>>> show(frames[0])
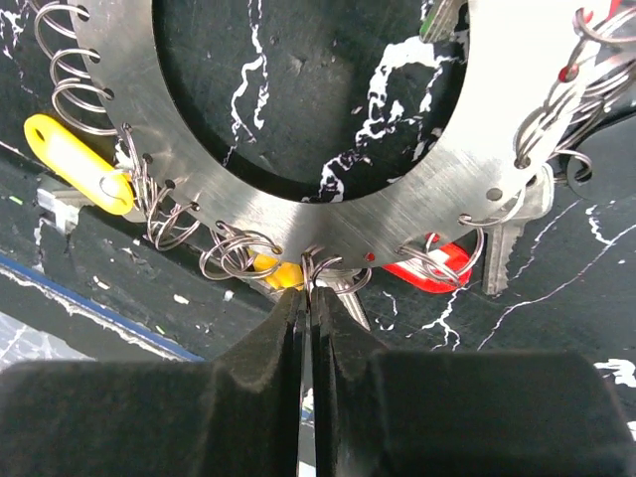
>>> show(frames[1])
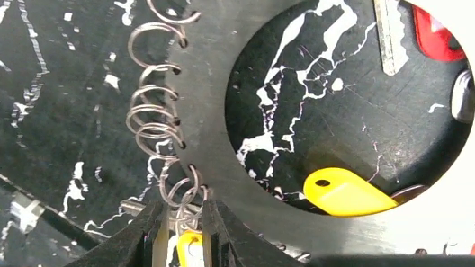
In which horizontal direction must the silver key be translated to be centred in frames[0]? left
